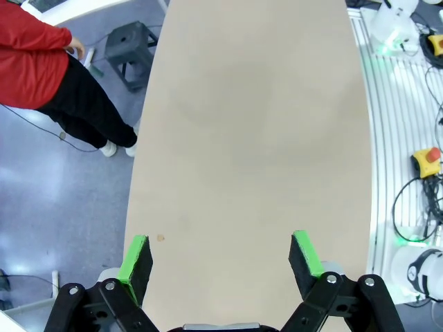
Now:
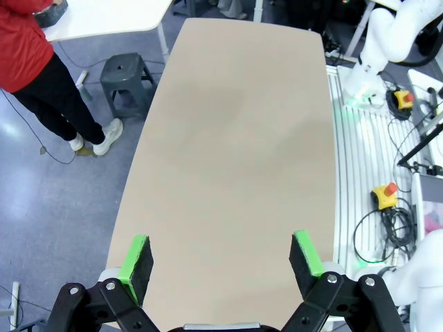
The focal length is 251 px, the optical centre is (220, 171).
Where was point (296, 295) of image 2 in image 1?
hidden
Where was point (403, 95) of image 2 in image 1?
[439, 39]
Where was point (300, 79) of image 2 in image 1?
[318, 27]
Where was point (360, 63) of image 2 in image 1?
[389, 7]
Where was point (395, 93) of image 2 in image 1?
[429, 37]
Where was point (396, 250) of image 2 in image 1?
[438, 227]
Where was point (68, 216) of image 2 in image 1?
[96, 199]
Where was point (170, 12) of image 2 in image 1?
out of view
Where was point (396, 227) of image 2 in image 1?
[439, 197]
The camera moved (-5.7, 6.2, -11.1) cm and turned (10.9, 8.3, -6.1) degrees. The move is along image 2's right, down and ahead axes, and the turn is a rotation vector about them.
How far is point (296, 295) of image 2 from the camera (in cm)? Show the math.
Match in image 1: hidden, so can't triangulate
Depth ≈ 57.1 cm
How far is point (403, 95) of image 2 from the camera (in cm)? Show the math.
Match in image 1: (439, 39)
Lens distortion: too large to triangulate
Depth ≈ 89.5 cm
